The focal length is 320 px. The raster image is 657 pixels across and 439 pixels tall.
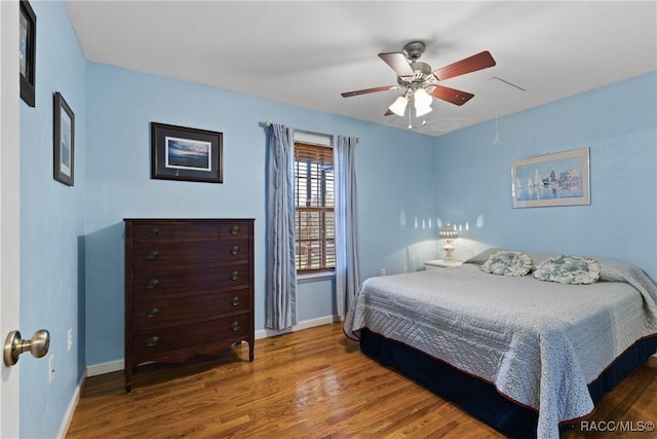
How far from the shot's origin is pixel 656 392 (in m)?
2.26

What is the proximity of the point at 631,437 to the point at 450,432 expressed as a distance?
1.01m

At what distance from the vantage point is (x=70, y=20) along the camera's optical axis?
6.70 feet

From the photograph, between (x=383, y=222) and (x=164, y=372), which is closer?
(x=164, y=372)

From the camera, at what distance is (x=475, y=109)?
3674mm

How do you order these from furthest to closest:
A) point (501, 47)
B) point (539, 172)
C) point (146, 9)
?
point (539, 172) > point (501, 47) > point (146, 9)

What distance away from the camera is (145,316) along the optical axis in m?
2.31

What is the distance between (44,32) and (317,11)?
4.72ft

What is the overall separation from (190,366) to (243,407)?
33.2 inches

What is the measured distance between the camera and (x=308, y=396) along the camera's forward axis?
7.34ft

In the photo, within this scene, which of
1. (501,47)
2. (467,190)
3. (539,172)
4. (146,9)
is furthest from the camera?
(467,190)

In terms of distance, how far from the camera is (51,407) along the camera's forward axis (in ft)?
5.37

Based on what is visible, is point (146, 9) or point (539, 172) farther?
point (539, 172)

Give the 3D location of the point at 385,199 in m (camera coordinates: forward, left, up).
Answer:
(4.24, -0.76, 0.26)

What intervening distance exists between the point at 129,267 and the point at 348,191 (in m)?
2.37

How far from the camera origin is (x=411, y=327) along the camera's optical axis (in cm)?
246

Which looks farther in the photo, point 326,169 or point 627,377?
point 326,169

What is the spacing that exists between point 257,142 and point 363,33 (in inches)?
61.9

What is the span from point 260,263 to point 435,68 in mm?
2446

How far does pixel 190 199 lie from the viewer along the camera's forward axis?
2.93 meters

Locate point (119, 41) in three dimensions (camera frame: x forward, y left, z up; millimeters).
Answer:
(2277, 1498, 1273)

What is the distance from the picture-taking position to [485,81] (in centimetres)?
295

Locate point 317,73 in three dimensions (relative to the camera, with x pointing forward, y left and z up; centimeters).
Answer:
(276, 9, 127)
